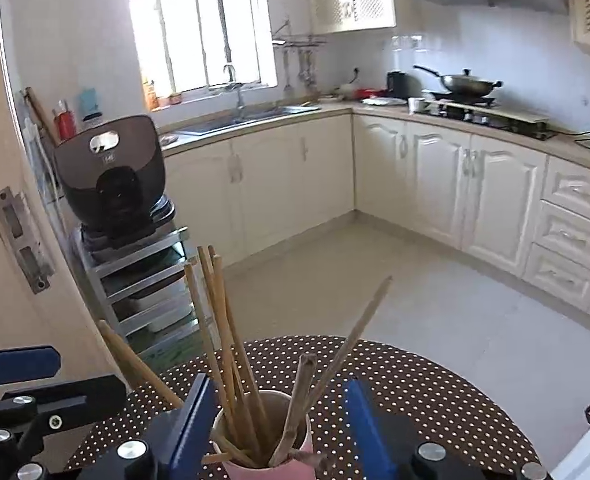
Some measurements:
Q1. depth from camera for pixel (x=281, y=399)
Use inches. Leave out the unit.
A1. 10.6

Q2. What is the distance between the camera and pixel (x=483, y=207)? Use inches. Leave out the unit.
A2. 62.2

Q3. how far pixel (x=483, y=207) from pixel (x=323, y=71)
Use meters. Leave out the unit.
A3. 1.568

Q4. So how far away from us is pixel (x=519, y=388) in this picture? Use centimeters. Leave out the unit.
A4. 103.0

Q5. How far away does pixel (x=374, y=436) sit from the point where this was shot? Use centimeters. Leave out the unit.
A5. 8.5

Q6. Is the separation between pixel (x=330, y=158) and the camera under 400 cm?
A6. yes

